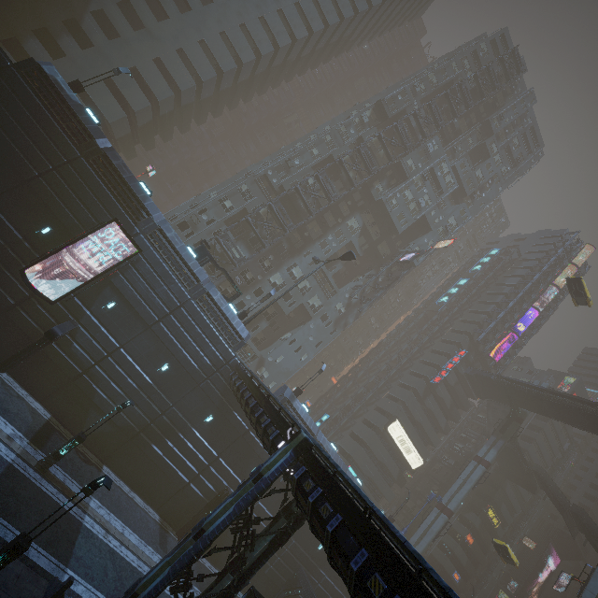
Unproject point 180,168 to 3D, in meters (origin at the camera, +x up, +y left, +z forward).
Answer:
(28.44, 25.79, 65.25)

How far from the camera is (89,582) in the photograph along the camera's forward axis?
1443cm

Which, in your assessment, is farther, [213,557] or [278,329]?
[278,329]

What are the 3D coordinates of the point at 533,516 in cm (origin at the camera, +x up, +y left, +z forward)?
(-4832, -5206, 6650)

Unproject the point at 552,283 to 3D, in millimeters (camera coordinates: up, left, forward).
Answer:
(2963, -48759, 57469)

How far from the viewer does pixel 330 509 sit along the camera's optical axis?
32.4 ft

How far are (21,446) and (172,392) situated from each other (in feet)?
29.0

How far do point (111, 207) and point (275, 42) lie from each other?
114 ft

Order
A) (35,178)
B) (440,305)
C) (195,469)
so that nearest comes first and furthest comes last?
(35,178) → (195,469) → (440,305)

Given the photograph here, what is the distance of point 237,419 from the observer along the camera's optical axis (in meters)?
25.5

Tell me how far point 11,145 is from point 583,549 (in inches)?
4580

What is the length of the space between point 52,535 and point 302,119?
84892mm

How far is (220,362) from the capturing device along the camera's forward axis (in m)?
24.6

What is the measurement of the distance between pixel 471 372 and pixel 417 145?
3821cm

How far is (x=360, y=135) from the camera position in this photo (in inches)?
1764

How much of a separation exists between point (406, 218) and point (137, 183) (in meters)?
37.2

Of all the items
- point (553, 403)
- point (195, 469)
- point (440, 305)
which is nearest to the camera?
point (195, 469)

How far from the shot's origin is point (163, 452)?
23.3 m

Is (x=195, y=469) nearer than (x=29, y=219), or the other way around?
(x=29, y=219)

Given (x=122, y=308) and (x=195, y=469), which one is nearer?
(x=122, y=308)

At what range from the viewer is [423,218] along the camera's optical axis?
4784cm

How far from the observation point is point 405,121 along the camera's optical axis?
162 ft

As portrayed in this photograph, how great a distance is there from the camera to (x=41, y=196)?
63.9 ft
